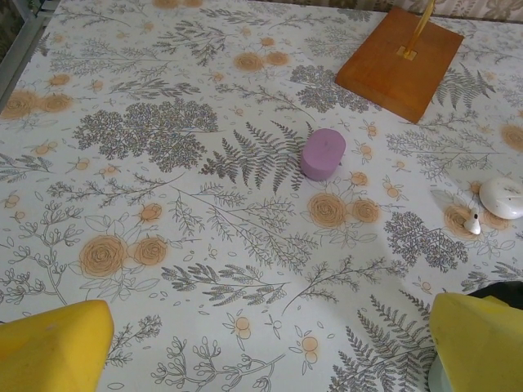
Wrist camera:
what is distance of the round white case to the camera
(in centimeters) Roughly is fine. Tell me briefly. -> Close to 33 centimetres.
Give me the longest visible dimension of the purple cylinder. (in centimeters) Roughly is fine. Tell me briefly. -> Probably 6 centimetres.
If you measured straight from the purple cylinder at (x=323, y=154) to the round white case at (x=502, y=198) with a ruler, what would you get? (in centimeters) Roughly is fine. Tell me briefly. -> My estimate is 20 centimetres.
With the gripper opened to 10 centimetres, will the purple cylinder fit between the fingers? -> Yes.
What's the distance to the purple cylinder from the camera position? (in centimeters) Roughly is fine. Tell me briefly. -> I'd estimate 33 centimetres.
